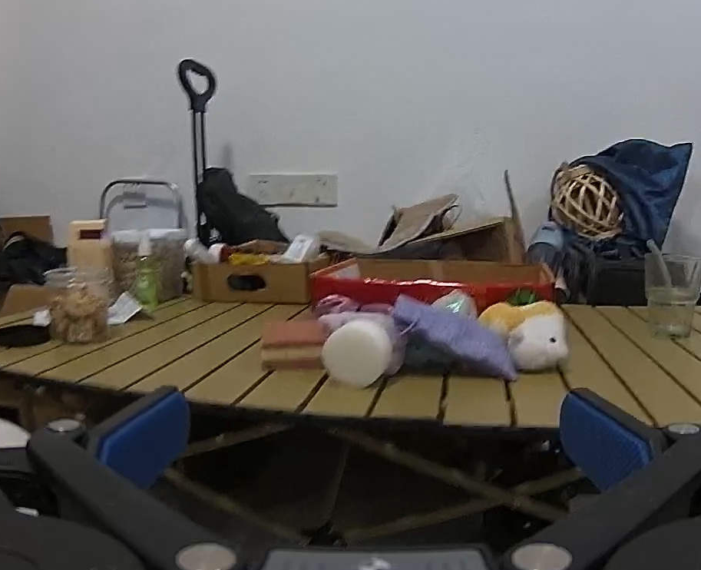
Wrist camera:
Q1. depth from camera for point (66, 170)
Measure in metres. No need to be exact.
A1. Around 1.70 m.

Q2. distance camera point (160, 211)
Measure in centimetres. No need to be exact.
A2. 165 cm, roughly.

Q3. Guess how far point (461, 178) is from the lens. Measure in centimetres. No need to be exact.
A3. Looks like 147 cm.

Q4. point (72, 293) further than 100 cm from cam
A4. no

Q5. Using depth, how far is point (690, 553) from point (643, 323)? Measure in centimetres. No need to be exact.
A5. Around 81 cm.

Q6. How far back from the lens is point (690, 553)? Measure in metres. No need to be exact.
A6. It's 0.05 m away.

